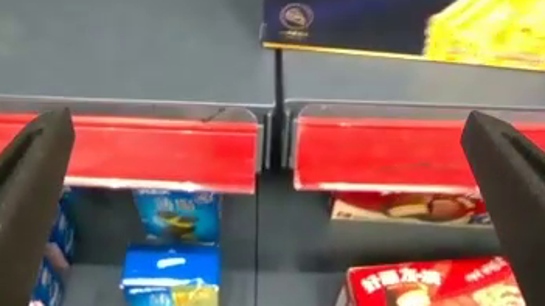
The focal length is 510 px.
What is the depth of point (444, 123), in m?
0.255
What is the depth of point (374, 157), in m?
0.263
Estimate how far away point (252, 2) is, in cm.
31.7
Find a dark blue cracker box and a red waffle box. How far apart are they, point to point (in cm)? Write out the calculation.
Dark blue cracker box: at (170, 281), depth ~ 50.2 cm
Red waffle box: at (418, 305), depth ~ 50.3 cm
Offset in the image plane ~ 24.8 cm
Depth offset = 50.3 - 50.2 = 0.1 cm
Straight-line distance = sqrt(offset in the image plane**2 + depth offset**2) = sqrt(24.8**2 + 0.1**2) = 24.8 cm
